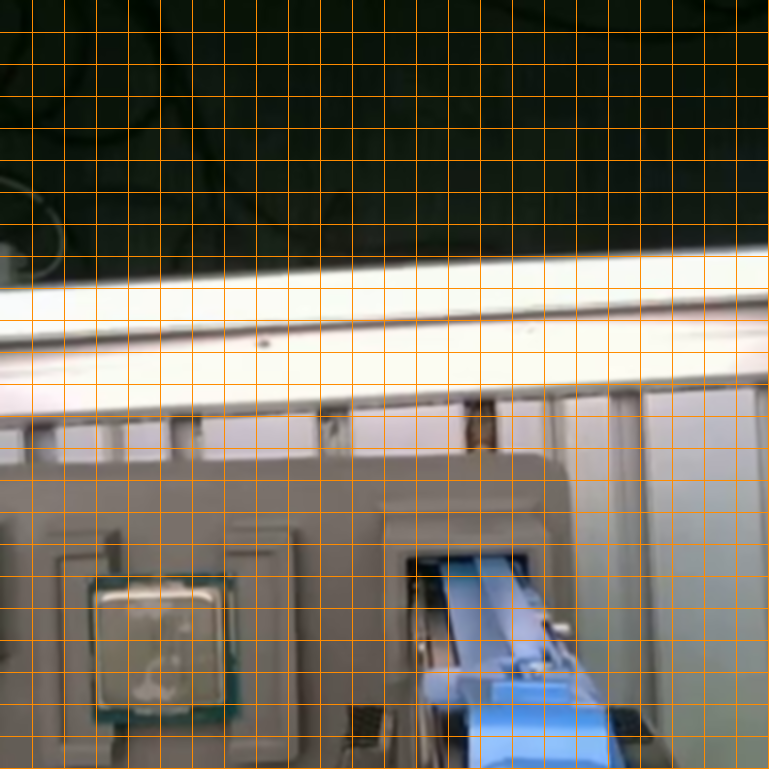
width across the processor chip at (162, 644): 3.6 centimetres
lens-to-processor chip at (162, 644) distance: 25.1 centimetres
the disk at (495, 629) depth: 17.3 centimetres
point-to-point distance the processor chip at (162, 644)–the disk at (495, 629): 11.4 centimetres
